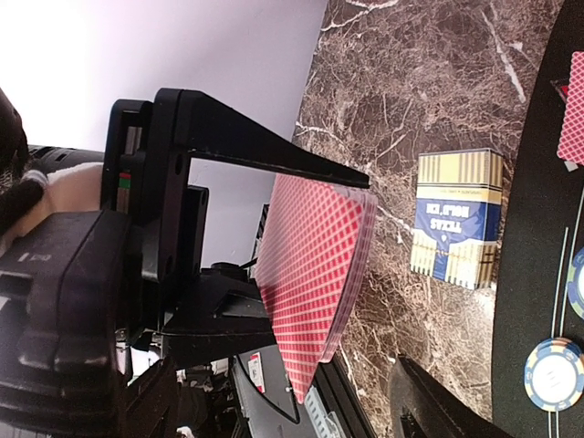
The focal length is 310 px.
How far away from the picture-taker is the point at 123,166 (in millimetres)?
99

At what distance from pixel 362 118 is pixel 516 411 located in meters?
0.309

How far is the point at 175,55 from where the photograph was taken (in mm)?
434

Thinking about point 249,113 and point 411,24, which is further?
point 249,113

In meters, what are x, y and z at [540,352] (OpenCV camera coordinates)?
(0.145, 0.075, 0.123)

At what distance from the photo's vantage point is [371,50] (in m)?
0.308

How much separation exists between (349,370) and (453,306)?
16.8 cm

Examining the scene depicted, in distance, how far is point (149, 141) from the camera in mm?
97

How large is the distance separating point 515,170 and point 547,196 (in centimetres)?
2.9

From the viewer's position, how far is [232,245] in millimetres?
681

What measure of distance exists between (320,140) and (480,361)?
0.336m

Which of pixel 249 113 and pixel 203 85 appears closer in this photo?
pixel 203 85

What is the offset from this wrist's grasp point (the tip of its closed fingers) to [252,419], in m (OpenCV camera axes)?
(-0.077, 0.435, 0.561)

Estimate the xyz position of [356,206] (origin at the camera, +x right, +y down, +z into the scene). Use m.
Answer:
(0.018, -0.003, 0.076)

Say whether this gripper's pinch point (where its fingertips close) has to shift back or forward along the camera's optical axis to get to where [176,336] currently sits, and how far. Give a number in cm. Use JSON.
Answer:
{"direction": "forward", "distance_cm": 1.8}

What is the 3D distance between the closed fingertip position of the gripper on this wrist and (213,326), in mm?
41

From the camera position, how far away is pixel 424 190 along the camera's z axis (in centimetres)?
21.6

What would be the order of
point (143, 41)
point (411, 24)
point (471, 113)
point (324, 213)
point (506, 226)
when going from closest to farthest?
point (324, 213) < point (506, 226) < point (471, 113) < point (411, 24) < point (143, 41)

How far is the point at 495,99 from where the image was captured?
0.564 feet

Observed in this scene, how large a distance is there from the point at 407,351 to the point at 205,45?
50.1 cm

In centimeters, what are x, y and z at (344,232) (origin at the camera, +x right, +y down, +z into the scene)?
(1.6, 0.3, 7.9)

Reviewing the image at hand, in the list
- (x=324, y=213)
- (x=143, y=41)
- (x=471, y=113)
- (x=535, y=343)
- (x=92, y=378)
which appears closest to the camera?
(x=92, y=378)

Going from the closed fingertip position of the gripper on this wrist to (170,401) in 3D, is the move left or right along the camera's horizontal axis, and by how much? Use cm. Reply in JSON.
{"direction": "left", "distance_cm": 3.6}

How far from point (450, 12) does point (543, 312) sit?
9.39 inches

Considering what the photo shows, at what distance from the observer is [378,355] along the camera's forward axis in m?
0.280

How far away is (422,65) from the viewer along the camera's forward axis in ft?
0.780

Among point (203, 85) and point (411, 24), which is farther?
point (203, 85)
